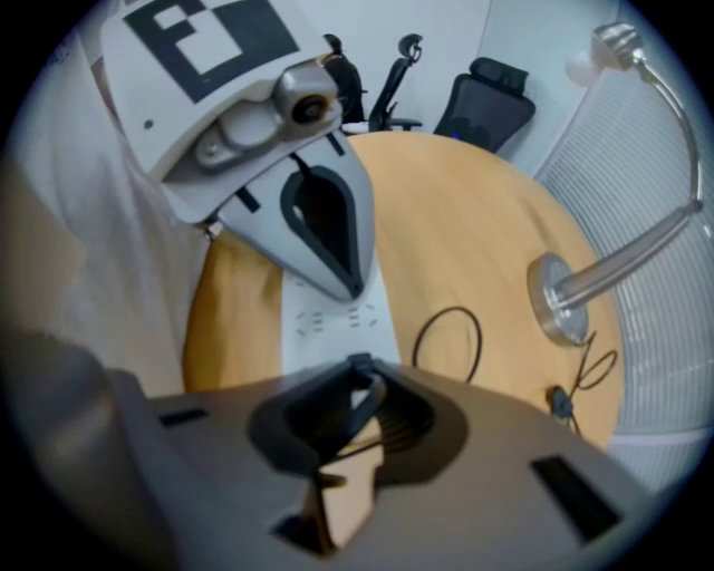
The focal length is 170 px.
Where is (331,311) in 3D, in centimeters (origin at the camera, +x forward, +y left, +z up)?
(13.6, 2.4, -2.7)

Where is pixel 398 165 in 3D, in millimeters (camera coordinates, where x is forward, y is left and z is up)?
(291, -75, 226)

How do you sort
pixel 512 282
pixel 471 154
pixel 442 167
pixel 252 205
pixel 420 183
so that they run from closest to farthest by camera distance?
pixel 252 205
pixel 512 282
pixel 420 183
pixel 442 167
pixel 471 154

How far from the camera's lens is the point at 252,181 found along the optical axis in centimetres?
8.7

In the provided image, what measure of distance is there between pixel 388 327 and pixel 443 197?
0.804 ft

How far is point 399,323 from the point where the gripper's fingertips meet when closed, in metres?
0.069

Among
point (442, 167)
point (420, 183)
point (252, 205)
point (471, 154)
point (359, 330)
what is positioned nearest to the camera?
point (252, 205)

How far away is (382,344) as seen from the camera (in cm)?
12.7

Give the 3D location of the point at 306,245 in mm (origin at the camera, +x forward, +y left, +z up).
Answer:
(106, 36, 22)

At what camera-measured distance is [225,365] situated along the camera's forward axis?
13.4 cm

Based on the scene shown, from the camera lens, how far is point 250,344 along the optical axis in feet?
0.479

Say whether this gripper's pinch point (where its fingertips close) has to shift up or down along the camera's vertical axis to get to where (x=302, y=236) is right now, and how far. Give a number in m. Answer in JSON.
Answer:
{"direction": "up", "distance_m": 0.081}

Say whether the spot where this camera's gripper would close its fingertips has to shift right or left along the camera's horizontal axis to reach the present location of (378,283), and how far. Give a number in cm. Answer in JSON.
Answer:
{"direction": "right", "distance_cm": 2.3}

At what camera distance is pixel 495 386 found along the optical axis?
133 millimetres

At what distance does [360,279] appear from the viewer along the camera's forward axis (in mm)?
129

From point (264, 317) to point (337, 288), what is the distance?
0.097 metres

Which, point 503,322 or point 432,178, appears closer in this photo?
point 503,322

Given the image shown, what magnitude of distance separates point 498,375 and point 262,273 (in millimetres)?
291

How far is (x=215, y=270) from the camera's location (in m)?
0.178

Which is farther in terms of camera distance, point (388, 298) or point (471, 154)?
point (471, 154)

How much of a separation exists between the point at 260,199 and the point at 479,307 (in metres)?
0.232

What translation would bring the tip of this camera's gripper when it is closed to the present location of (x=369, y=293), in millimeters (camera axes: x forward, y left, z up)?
(38, -15, 40)

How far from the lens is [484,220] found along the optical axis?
238 millimetres

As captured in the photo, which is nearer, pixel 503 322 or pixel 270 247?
pixel 270 247

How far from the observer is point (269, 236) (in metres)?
0.097

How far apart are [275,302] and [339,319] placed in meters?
0.082

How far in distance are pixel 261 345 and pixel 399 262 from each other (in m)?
0.173
